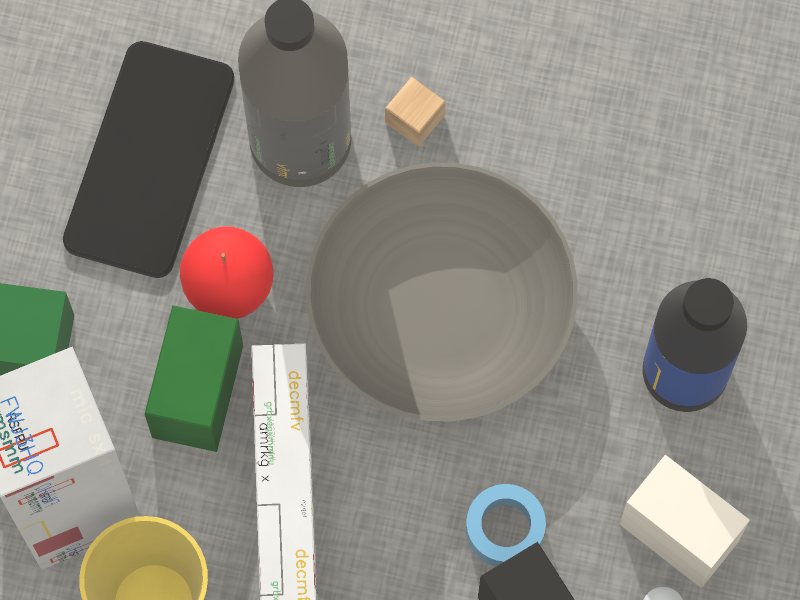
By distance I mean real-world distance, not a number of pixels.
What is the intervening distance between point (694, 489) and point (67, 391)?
0.405 metres

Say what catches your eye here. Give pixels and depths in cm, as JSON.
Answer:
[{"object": "box", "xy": [58, 460], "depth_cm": 167.6}, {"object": "block", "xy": [194, 378], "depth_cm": 183.7}]

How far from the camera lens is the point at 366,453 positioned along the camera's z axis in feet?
6.191

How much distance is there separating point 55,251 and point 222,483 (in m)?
0.196

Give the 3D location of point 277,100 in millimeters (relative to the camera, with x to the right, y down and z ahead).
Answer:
(-76, -124, 1801)

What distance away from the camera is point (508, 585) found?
5.877 ft

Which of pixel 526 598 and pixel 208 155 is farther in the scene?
pixel 208 155

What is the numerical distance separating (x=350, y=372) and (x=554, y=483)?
0.496 ft

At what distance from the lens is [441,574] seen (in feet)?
6.113

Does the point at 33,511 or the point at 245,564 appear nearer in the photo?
the point at 33,511

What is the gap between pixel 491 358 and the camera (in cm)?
190.1

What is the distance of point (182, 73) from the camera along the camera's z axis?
195.8cm

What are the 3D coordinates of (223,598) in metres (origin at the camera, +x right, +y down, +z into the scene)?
(-0.113, 0.192, 1.858)

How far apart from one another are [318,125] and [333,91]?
4.0cm

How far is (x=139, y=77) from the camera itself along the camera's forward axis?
6.420ft

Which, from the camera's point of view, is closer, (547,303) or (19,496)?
(19,496)

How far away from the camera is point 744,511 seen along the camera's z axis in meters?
1.876

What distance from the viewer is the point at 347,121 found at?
1.892m
